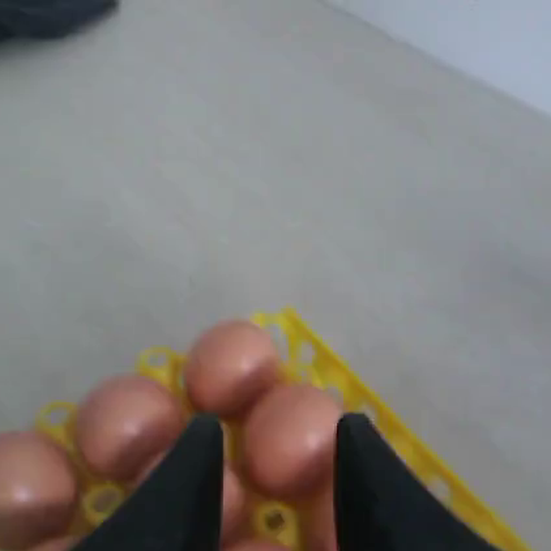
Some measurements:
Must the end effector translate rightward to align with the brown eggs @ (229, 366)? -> no
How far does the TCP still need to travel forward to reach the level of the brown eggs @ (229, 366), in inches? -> 5.6 inches
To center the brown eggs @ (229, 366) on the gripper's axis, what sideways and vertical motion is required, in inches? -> 0.9 inches left, 2.1 inches down
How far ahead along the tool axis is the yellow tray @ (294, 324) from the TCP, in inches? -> 9.3 inches
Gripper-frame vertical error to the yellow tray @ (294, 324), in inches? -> 3.0 inches down
